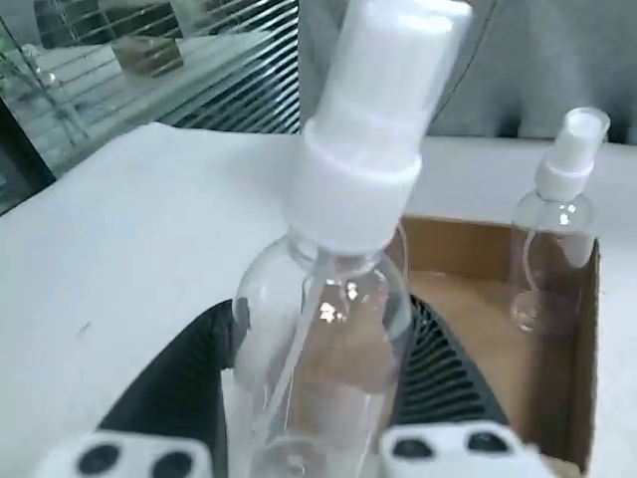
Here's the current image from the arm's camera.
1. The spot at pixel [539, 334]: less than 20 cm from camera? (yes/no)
no
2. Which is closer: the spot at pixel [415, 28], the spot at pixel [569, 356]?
the spot at pixel [415, 28]
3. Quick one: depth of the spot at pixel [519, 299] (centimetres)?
30.3 cm
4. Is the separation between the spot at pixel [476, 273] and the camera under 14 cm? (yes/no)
no
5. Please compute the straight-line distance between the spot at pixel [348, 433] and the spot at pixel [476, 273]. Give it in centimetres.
24.3 cm
